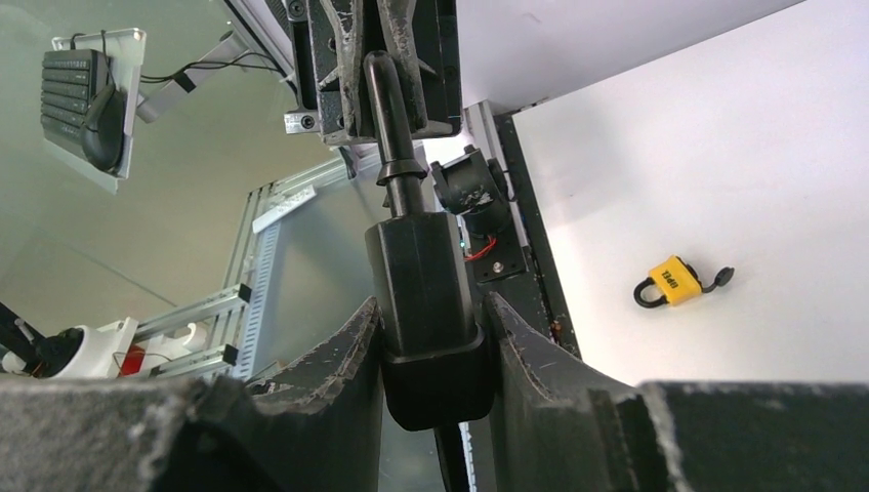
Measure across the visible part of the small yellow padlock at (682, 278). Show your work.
Real size ≈ 4.9 cm
Edge pixels: (673, 255), (690, 298)
Size in pixels = √((690 - 673)² + (298 - 255)²) = 46 px
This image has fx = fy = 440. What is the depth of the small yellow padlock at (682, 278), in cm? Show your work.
Depth = focal length × real size / size in pixels = 440 × 4.9 / 46 = 46.9 cm
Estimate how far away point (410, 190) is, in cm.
11.2
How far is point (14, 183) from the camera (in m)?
1.181
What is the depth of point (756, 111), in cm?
58.9
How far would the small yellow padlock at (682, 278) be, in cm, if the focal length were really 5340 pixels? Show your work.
Depth = focal length × real size / size in pixels = 5340 × 4.9 / 46 = 568.8 cm
